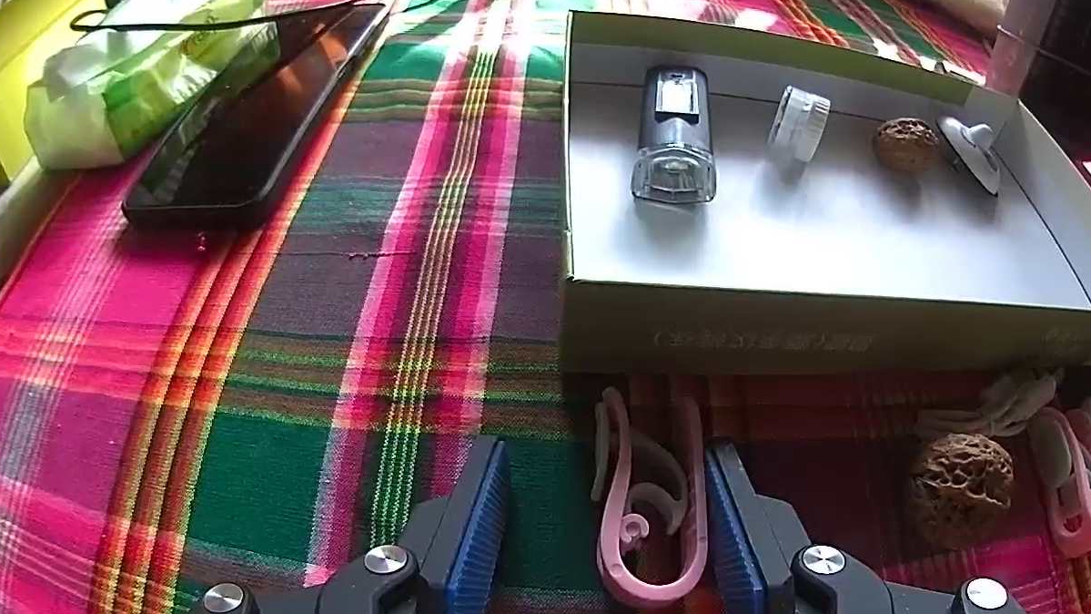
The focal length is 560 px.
If a person has spotted the white cap seen at (797, 127), is looking leftward in the picture the right advice for finding the black phone? yes
If the photo were cut vertically halfway between the black phone and the white cap seen at (797, 127), would the black phone be on the right or left piece? left
